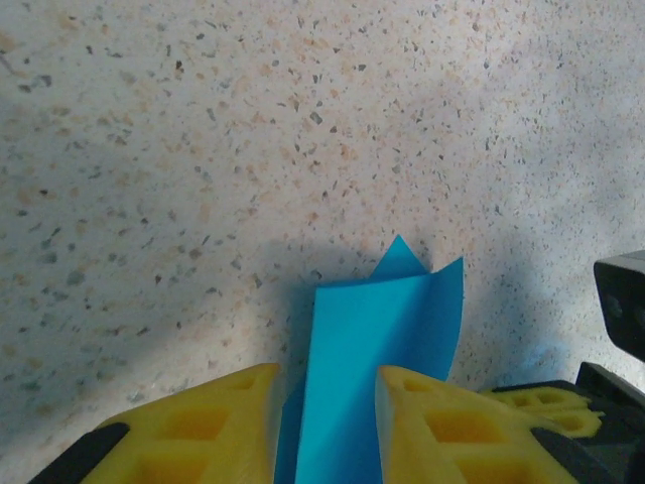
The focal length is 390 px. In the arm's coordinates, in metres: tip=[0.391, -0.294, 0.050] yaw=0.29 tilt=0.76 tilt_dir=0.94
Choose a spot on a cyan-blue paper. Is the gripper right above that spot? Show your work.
Cyan-blue paper: at (397, 317)
Going straight down, the gripper lands at: (257, 347)
Error right in the picture ≈ 0.050 m
Error up in the picture ≈ 0.005 m
Picture right, in the arm's axes = (cos(yaw), sin(yaw)) = (cos(0.29), sin(0.29)) = (0.958, 0.286)
Picture up, in the arm's axes = (-sin(yaw), cos(yaw)) = (-0.286, 0.958)
Move = error right × picture right + error up × picture up = 0.050 × (0.958, 0.286) + 0.005 × (-0.286, 0.958) = (0.046, 0.019) m
Goal = tip + move = (0.391, -0.294) + (0.046, 0.019) = (0.437, -0.275) m
Distance to move = √(0.046² + 0.019²) = 0.050 m
Lined up (within 0.02 m)? 0.050 ≥ 0.02, so no
